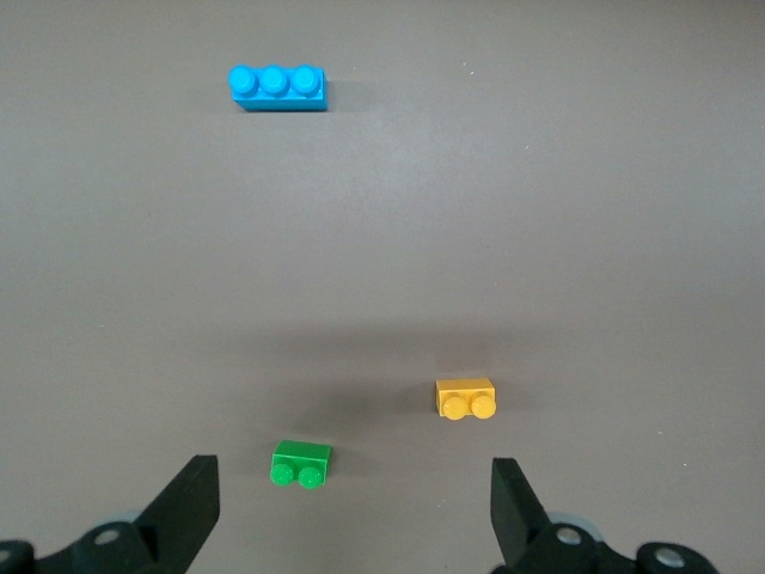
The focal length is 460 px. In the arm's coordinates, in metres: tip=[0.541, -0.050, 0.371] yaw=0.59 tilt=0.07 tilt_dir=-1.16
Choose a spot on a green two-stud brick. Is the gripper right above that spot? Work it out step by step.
Green two-stud brick: pixel (299, 460)
Going straight down, the gripper lands at: (381, 294)
Error right in the picture: about -0.096 m
Error up in the picture: about -0.183 m
Picture right, in the arm's axes = (cos(yaw), sin(yaw)) = (cos(0.59), sin(0.59)) = (0.831, 0.556)
Picture up, in the arm's axes = (-sin(yaw), cos(yaw)) = (-0.556, 0.831)
Move = error right * picture right + error up * picture up = -0.096 * (0.831, 0.556) + (-0.183) * (-0.556, 0.831) = (0.022, -0.205) m
Goal = tip + move = (0.541, -0.050) + (0.022, -0.205) = (0.563, -0.255) m
Distance to move = sqrt(0.022^2 + (-0.205)^2) = 0.206 m
Lined up (within 0.02 m)? 0.206 >= 0.02, so no
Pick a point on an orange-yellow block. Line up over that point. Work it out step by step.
Orange-yellow block: pixel (460, 397)
Going straight down, the gripper lands at: (381, 294)
Error right in the picture: about 0.087 m
Error up in the picture: about -0.110 m
Picture right, in the arm's axes = (cos(yaw), sin(yaw)) = (cos(0.59), sin(0.59)) = (0.831, 0.556)
Picture up, in the arm's axes = (-sin(yaw), cos(yaw)) = (-0.556, 0.831)
Move = error right * picture right + error up * picture up = 0.087 * (0.831, 0.556) + (-0.110) * (-0.556, 0.831) = (0.133, -0.043) m
Goal = tip + move = (0.541, -0.050) + (0.133, -0.043) = (0.674, -0.093) m
Distance to move = sqrt(0.133^2 + (-0.043)^2) = 0.140 m
Lined up already (within 0.02 m)? 0.140 >= 0.02, so no
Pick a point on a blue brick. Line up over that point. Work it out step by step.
Blue brick: pixel (271, 89)
Going straight down, the gripper lands at: (381, 294)
Error right in the picture: about -0.105 m
Error up in the picture: about 0.219 m
Picture right, in the arm's axes = (cos(yaw), sin(yaw)) = (cos(0.59), sin(0.59)) = (0.831, 0.556)
Picture up, in the arm's axes = (-sin(yaw), cos(yaw)) = (-0.556, 0.831)
Move = error right * picture right + error up * picture up = -0.105 * (0.831, 0.556) + 0.219 * (-0.556, 0.831) = (-0.209, 0.124) m
Goal = tip + move = (0.541, -0.050) + (-0.209, 0.124) = (0.332, 0.074) m
Distance to move = sqrt((-0.209)^2 + 0.124^2) = 0.243 m
Lined up already (within 0.02 m)? 0.243 >= 0.02, so no
